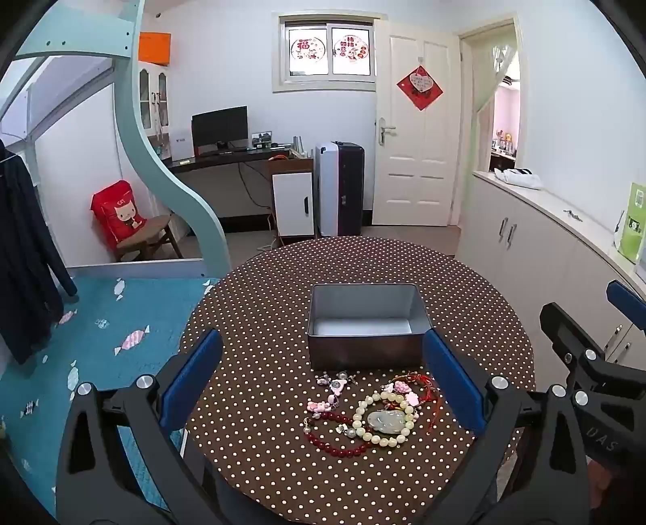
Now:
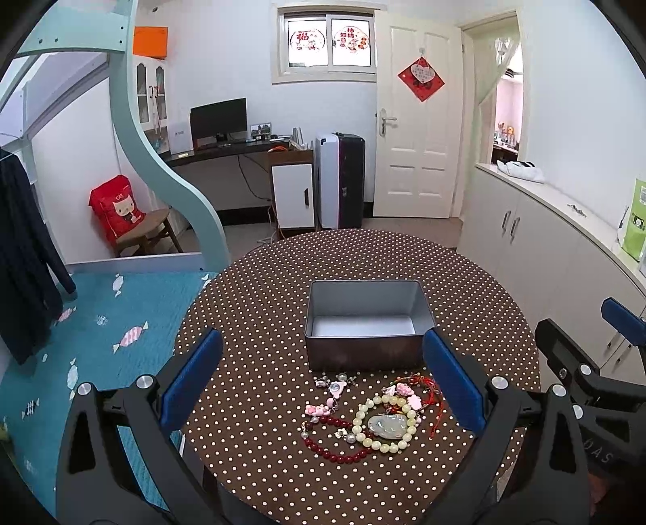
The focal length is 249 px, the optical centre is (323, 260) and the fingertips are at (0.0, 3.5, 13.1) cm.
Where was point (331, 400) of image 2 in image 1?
[332, 397]
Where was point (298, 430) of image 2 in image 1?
[300, 426]
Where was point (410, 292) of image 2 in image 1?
[408, 295]
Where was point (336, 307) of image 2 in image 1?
[337, 309]
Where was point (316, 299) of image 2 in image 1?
[318, 301]
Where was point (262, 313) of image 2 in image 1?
[265, 316]
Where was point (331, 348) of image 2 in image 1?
[332, 347]
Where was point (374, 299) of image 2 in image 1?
[374, 302]
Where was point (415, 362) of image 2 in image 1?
[413, 361]
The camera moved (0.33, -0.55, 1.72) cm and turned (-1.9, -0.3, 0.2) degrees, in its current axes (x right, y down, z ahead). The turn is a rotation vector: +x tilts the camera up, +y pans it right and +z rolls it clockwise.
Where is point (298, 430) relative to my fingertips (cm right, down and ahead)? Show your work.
In image 1: (300, 426)
Lens distortion: too large to triangulate
Depth by eye ~ 21.4 cm
Right of the camera ~ -2.7 cm
Down from the camera ~ 17.8 cm
From the fingertips = (right, down, depth) - fingertips = (-2.7, 17.8, 21.4) - (0.0, 3.5, 13.1) = (-2.7, 14.3, 8.3) cm
If I closed now, would that point be between the fingertips? no
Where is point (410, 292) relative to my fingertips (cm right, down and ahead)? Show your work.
In image 1: (408, 295)
Lens distortion: small
Corrected for the turn = (408, 295) rotated by (1.9, 0.3, -0.2) degrees = (409, 286)
Disparity in y = 286 - 292 = -6 px, too small to triangulate
Depth by eye ~ 31.9 cm
Right of the camera ~ 11.7 cm
Down from the camera ~ 4.3 cm
From the fingertips = (right, down, depth) - fingertips = (11.7, 4.3, 31.9) - (0.0, 3.5, 13.1) = (11.7, 0.8, 18.8) cm
If I closed now, would that point be between the fingertips? no
